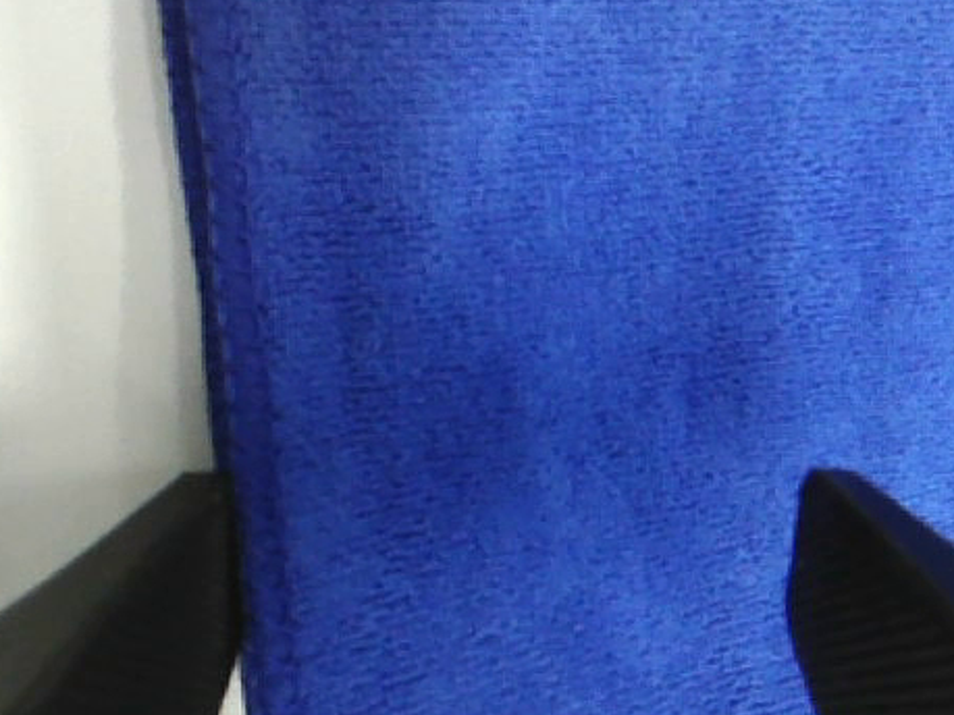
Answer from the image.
Homework: in the wrist camera image, how far above or below the gripper axis is the towel seen at (643, 240)?
Answer:
Up 2.9cm.
Exercise: find the lateral displacement from the fingertips to the towel seen at (643, 240).
Answer:
Right 1.8cm.
Estimate the distance from the camera to the towel seen at (643, 240).
Answer:
13.6cm.
